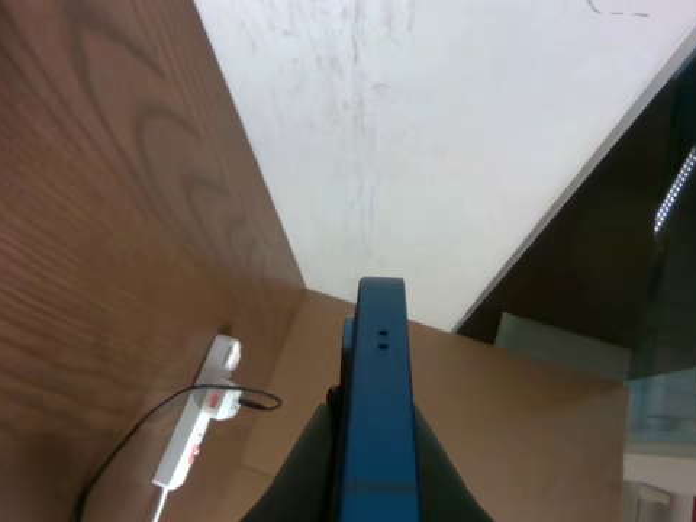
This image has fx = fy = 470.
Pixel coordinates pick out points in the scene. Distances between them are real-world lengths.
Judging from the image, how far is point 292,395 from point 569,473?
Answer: 60 centimetres
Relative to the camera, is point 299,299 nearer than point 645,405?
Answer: yes
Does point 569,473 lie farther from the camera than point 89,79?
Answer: yes
